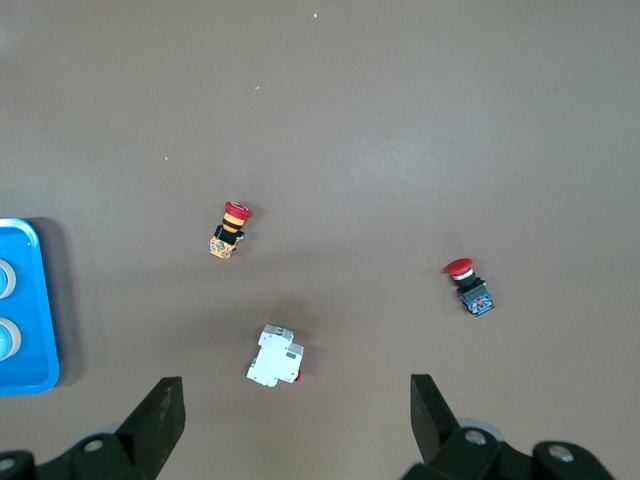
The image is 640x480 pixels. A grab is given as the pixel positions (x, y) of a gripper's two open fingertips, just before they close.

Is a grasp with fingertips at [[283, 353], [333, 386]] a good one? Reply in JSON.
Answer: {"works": false, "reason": "finger_hits_object"}

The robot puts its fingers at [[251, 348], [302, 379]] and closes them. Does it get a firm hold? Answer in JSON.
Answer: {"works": true}

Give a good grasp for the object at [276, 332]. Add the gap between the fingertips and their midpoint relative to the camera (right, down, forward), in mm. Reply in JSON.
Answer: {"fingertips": [[254, 345], [307, 364]], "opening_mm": 84, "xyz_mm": [-61, 170, 579]}

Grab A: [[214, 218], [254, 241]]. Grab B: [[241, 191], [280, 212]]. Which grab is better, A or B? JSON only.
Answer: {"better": "A", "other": "misses"}

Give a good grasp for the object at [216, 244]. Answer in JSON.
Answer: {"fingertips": [[215, 222], [251, 239]]}

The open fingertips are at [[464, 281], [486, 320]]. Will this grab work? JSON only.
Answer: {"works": false, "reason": "finger_hits_object"}

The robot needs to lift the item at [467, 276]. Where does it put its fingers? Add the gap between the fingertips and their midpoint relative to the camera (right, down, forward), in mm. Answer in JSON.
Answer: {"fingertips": [[449, 293], [487, 275]], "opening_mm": 60, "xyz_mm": [212, 63, 561]}

